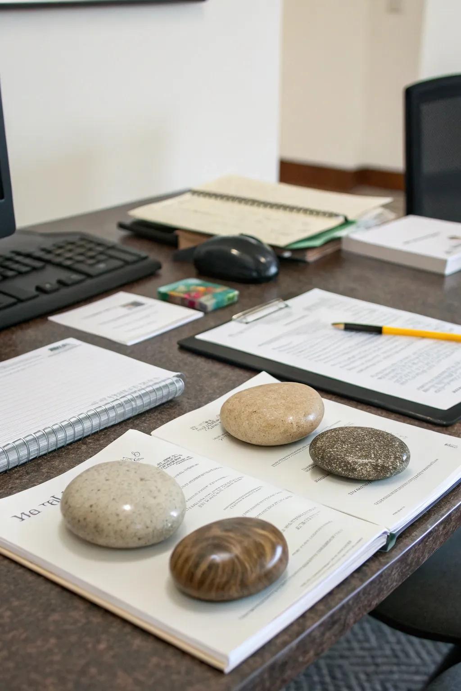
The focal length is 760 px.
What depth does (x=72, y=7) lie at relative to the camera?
1.26 metres

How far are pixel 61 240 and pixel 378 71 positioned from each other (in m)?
3.72

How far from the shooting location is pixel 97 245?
109cm

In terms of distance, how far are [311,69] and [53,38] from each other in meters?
3.59

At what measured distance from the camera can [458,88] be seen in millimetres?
1628

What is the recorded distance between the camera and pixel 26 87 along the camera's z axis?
125cm

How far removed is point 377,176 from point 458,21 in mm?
1223

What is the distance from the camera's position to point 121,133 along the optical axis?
145 centimetres

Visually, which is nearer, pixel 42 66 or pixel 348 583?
pixel 348 583

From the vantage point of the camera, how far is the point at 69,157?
137 centimetres

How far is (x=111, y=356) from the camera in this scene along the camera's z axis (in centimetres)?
79

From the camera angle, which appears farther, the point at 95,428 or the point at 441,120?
the point at 441,120

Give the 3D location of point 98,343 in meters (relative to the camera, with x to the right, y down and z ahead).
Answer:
(-0.15, 0.00, 0.84)

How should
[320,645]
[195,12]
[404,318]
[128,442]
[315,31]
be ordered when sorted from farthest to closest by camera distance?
[315,31]
[195,12]
[404,318]
[128,442]
[320,645]

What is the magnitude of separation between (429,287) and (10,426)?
0.62 metres

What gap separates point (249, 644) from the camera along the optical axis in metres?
0.41

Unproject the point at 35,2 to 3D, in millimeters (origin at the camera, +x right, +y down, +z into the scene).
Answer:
(-306, -537, 1189)

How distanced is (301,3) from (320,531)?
4.48m

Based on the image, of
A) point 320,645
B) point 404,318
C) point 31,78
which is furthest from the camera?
point 31,78

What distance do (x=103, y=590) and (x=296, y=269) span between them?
0.72 m

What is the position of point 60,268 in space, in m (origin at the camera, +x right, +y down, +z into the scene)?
(-0.23, -0.10, 1.01)

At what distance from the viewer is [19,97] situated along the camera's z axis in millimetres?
1250

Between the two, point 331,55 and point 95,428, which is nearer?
point 95,428
